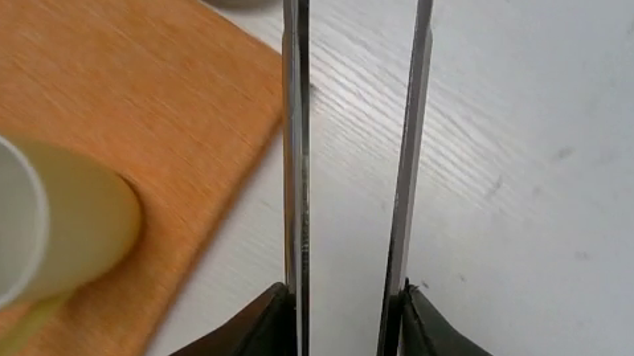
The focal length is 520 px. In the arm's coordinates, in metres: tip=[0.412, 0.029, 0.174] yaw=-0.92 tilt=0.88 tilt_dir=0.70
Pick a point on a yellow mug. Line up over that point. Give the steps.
Yellow mug: pixel (58, 236)
Where the gripper would land: (373, 263)
Error right in the picture: about -0.126 m
Error up in the picture: about 0.017 m
Picture right, in the arm's axes = (cos(yaw), sin(yaw)) = (cos(-0.92), sin(-0.92)) = (0.606, -0.796)
Picture up, in the arm's axes = (-sin(yaw), cos(yaw)) = (0.796, 0.606)
Move = error right * picture right + error up * picture up = -0.126 * (0.606, -0.796) + 0.017 * (0.796, 0.606) = (-0.063, 0.111) m
New position = tip + move = (0.412, 0.029) + (-0.063, 0.111) = (0.349, 0.140) m
Length of the move = sqrt((-0.063)^2 + 0.111^2) = 0.128 m
Lined up to begin with (within 0.02 m)? 0.128 >= 0.02, so no
